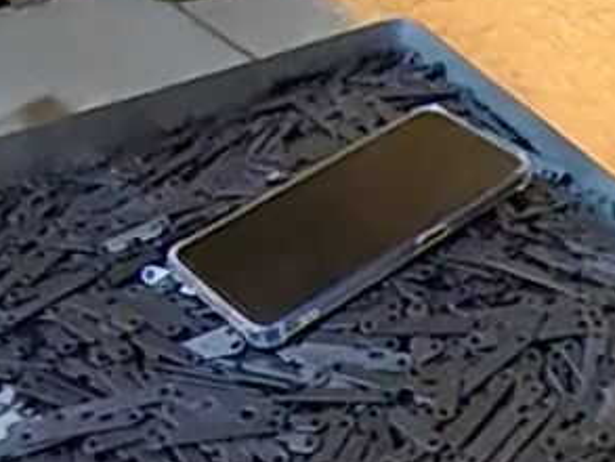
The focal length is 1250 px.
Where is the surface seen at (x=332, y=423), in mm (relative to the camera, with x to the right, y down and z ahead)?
(10, 76, 494)

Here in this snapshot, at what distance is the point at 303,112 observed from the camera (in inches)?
27.03

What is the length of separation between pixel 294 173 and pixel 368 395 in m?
0.15

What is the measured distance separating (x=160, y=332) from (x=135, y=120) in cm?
16.6

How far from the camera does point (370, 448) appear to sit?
1.568ft

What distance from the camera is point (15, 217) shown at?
2.118ft

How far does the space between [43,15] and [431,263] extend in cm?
234.4

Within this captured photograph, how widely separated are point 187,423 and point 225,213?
0.13m

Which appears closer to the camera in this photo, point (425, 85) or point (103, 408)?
point (103, 408)

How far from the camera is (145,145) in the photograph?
26.72 inches

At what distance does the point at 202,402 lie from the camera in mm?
517

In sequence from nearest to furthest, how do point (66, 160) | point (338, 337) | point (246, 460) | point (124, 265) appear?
point (246, 460) → point (338, 337) → point (124, 265) → point (66, 160)

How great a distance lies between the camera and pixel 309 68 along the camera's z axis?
0.72 meters

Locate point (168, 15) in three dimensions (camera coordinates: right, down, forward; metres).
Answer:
(-0.312, -0.486, 2.843)

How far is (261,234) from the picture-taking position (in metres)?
0.59

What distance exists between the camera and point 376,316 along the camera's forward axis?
538 mm

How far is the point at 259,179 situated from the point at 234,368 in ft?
0.42

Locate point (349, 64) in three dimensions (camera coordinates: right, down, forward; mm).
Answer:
(24, -97, 725)

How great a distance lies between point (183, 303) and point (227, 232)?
0.143ft

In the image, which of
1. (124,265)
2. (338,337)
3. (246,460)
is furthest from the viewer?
(124,265)

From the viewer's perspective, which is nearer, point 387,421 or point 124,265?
point 387,421

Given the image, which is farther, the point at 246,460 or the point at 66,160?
the point at 66,160

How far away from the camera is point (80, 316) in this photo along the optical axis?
0.57 meters
